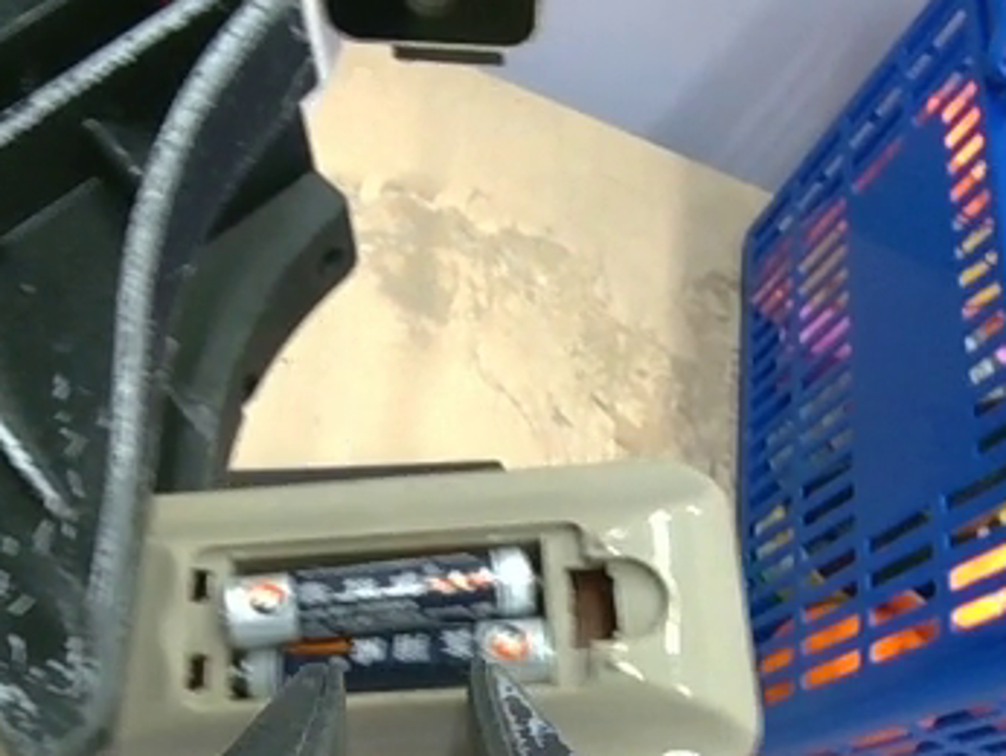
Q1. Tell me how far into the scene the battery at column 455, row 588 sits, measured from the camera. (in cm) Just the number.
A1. 15.7

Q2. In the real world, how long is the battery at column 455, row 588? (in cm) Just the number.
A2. 4.3

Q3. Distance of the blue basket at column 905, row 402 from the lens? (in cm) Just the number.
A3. 46.2

